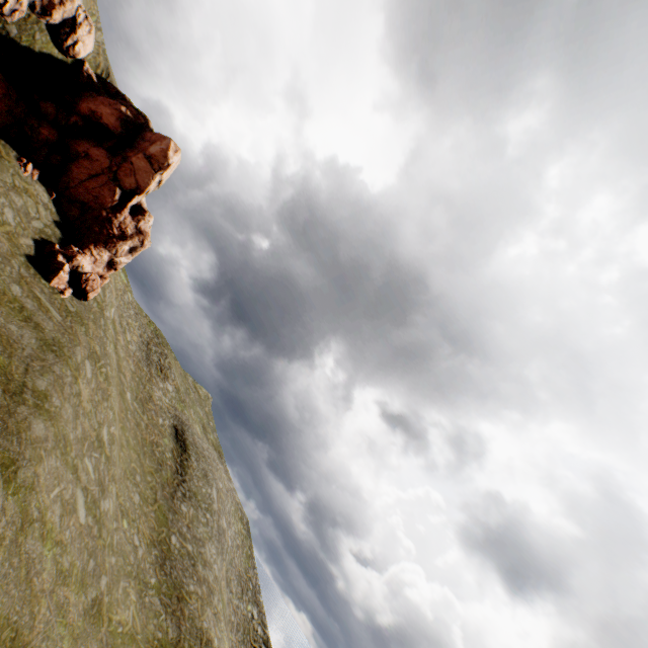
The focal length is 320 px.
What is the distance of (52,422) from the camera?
1309 cm

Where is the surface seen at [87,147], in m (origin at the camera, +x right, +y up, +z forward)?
(-14.06, 10.51, 19.27)

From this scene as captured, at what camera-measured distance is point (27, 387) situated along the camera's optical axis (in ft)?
40.6

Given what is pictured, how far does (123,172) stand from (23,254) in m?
8.06

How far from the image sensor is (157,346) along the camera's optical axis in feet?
145

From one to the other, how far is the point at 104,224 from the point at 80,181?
8.62 ft

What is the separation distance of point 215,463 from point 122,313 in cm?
2159

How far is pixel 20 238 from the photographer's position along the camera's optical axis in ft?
50.8

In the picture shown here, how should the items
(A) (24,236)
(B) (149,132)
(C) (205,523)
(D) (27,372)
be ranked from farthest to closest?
1. (C) (205,523)
2. (B) (149,132)
3. (A) (24,236)
4. (D) (27,372)

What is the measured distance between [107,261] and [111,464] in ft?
41.8

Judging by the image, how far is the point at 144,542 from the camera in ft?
71.5

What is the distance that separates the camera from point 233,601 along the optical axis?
116ft

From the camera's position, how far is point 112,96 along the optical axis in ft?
73.5

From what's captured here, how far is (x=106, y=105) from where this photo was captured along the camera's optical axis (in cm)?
2023

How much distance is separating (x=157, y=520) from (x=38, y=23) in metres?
31.8

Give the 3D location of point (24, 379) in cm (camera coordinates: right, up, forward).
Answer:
(-1148, -212, 1243)

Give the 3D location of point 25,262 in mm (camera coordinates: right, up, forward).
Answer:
(-13934, 2863, 15141)

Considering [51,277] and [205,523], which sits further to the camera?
[205,523]

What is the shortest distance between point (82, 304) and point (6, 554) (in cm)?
1255

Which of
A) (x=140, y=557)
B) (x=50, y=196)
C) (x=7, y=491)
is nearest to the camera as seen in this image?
(x=7, y=491)

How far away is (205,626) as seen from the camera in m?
22.0

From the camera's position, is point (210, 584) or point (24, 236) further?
point (210, 584)

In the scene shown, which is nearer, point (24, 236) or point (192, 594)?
point (24, 236)
